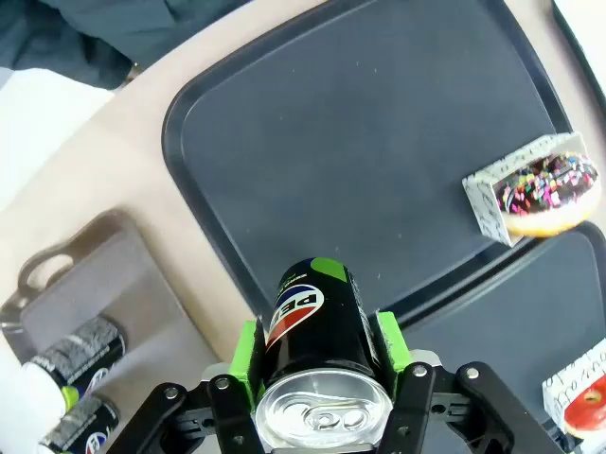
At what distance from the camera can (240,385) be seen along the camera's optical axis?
0.335 feet

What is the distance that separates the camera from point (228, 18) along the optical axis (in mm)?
260

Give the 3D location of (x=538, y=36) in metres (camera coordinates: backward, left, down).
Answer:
(-0.238, -0.229, -0.191)

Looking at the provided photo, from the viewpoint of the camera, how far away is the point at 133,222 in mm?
294

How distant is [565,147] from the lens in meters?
0.214

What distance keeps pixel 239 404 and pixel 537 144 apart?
30.1 centimetres

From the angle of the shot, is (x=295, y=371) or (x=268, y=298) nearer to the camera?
(x=295, y=371)

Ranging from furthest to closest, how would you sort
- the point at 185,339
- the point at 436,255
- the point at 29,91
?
the point at 29,91 > the point at 185,339 > the point at 436,255

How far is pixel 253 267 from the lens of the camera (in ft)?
0.962

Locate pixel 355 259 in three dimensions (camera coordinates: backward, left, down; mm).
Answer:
(-287, -44, 24)

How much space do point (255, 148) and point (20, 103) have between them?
47.21 inches

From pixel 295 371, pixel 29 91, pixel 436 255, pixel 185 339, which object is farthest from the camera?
pixel 29 91

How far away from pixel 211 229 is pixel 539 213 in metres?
0.252

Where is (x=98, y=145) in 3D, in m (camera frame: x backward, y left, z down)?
(-0.284, 0.198, -0.083)

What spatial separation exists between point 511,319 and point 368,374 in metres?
0.267

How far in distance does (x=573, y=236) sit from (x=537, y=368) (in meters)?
0.151

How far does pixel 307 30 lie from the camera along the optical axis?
253 millimetres

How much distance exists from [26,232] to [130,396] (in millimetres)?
224

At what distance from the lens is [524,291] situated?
0.934 ft

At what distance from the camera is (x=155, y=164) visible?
11.17 inches

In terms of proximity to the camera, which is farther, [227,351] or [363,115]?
[227,351]

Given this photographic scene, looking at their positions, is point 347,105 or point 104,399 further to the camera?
point 104,399

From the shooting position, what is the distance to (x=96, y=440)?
0.905 feet
